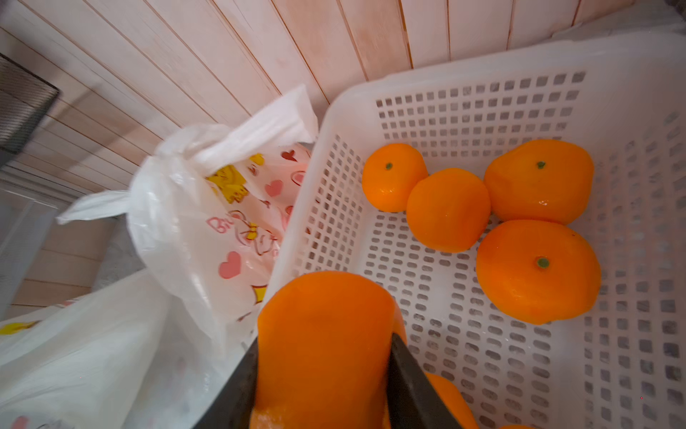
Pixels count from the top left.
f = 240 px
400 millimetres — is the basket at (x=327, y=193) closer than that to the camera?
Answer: yes
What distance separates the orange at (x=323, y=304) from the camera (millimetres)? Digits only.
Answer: 80
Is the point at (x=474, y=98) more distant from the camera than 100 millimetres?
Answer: yes
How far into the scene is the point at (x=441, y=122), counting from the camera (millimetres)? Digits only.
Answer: 250
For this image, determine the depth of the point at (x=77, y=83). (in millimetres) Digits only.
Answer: 393
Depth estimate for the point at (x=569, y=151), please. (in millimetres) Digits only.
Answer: 188
